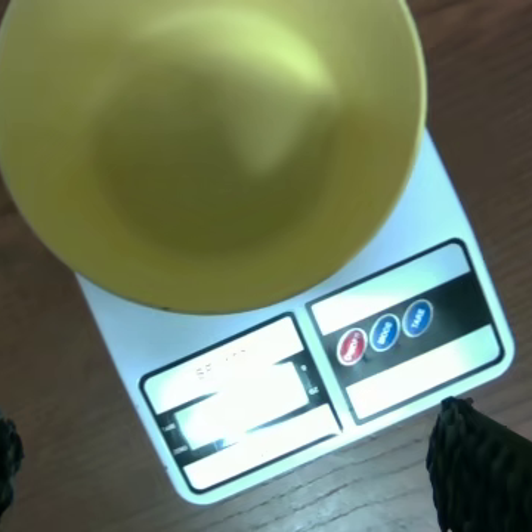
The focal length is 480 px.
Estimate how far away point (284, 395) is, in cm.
19.3
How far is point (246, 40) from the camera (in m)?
0.169
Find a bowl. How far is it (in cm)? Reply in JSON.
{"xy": [210, 141], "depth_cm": 17.5}
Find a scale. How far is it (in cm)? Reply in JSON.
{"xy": [445, 183], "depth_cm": 19.0}
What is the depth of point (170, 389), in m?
0.191
